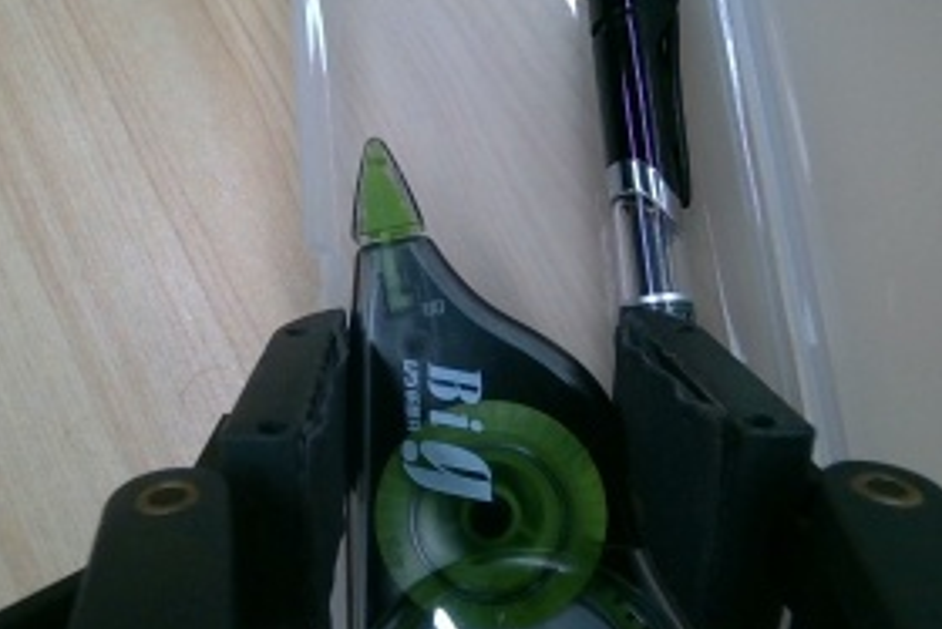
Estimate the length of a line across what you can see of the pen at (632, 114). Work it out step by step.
Actual size ≈ 1.4 cm
Edges: (600, 117), (681, 112)
Apparent size = √((681 - 600)² + (117 - 112)²) = 81 px
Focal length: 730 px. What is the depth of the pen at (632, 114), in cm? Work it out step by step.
Depth = focal length · actual size / apparent size = 730 · 1.4 / 81 = 12.6 cm
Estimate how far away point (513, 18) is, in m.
0.143
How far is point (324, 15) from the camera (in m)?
0.146
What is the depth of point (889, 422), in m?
0.124
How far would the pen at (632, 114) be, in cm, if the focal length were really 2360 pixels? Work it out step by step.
Depth = focal length · actual size / apparent size = 2360 · 1.4 / 81 = 40.8 cm
